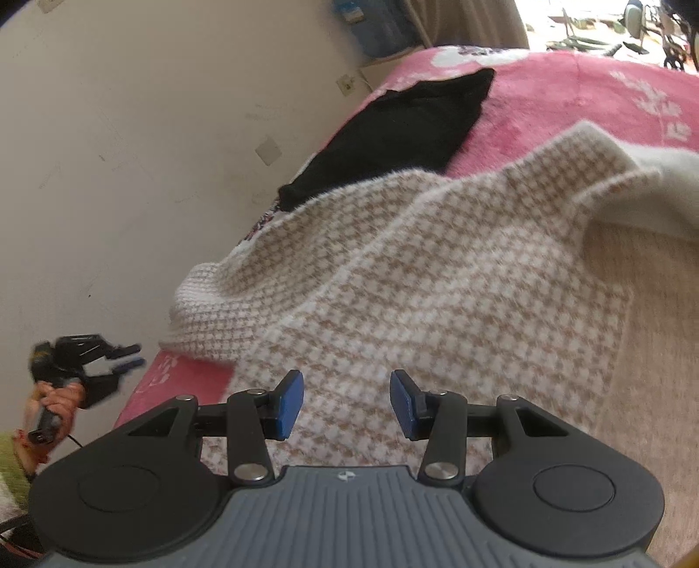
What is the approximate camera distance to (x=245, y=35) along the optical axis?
2.697 ft

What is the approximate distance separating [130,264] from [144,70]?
65.0 cm

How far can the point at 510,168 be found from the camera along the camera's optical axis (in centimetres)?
23.5

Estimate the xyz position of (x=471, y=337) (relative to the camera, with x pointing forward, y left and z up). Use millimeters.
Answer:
(186, -74, -21)

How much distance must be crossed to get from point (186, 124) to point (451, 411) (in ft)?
3.721

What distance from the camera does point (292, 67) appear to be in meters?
1.001

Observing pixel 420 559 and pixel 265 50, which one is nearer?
pixel 420 559

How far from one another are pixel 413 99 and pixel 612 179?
31.4 cm

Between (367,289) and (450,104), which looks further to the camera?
(450,104)

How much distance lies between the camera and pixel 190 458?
6.0 centimetres

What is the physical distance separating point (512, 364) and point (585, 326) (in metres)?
0.055

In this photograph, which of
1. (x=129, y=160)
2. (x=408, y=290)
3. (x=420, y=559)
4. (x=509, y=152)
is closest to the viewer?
(x=420, y=559)

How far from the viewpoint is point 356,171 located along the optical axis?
1.111ft

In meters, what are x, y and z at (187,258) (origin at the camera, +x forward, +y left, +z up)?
(1.022, 0.572, 0.159)

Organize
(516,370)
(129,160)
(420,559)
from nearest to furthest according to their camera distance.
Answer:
(420,559) < (516,370) < (129,160)

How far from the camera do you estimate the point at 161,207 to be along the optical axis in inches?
35.24

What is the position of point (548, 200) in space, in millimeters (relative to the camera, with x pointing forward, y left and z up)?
(213, -159, 82)

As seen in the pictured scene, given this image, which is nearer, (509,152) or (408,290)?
(408,290)

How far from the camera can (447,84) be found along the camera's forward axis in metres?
0.358

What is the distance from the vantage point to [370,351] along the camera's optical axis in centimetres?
21.1

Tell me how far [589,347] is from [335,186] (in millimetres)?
298

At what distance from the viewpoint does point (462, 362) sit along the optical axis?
7.10 inches

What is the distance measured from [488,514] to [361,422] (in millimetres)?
145
